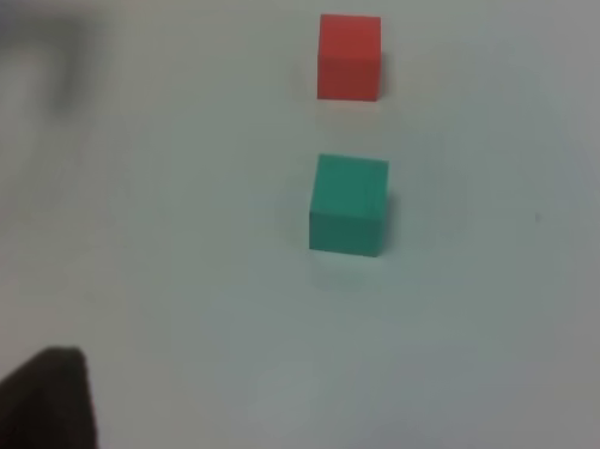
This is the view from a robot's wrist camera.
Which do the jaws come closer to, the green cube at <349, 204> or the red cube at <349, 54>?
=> The green cube.
